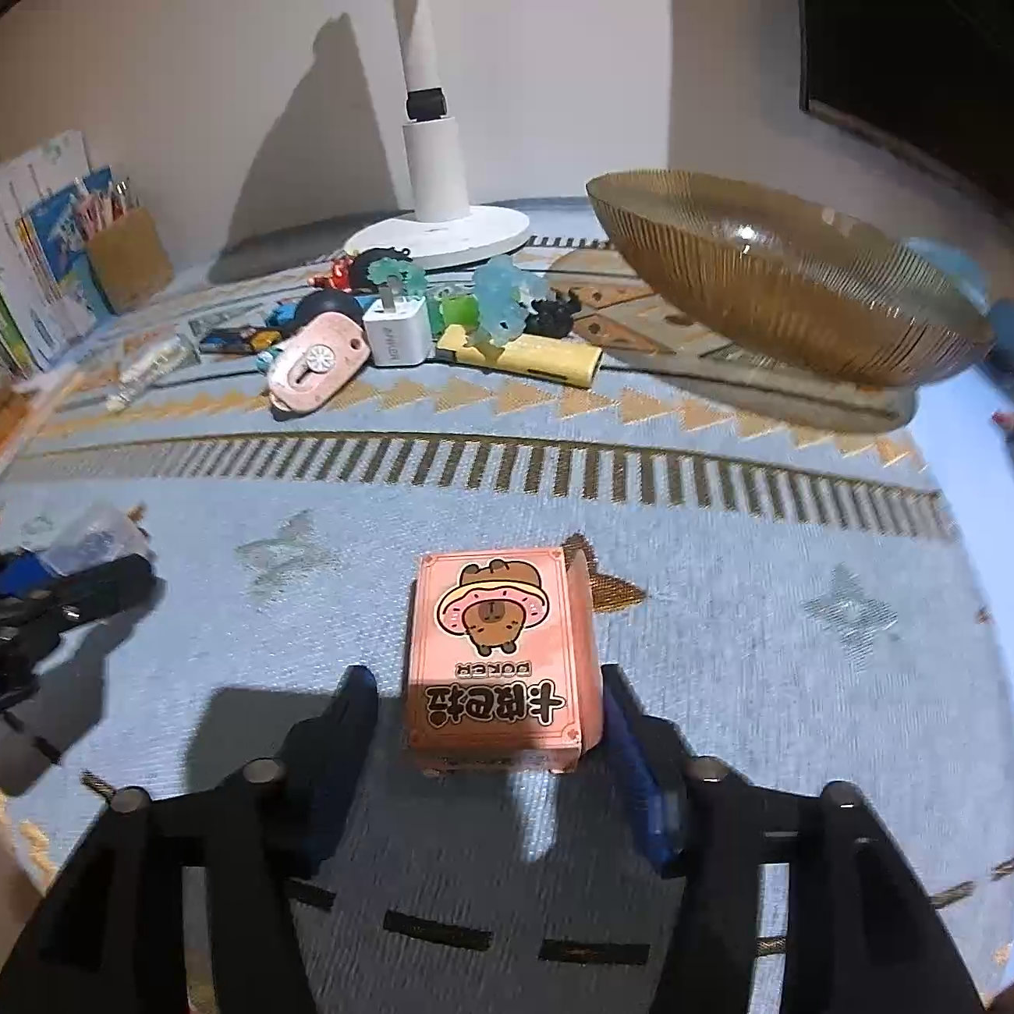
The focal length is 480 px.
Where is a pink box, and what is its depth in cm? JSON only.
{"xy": [505, 684], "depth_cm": 10.9}
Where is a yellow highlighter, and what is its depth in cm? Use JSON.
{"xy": [558, 360], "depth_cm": 20.0}
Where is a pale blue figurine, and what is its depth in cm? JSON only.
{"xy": [505, 290], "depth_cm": 19.9}
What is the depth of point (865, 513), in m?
0.148
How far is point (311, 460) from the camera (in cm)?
19.2
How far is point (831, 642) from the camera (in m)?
0.121
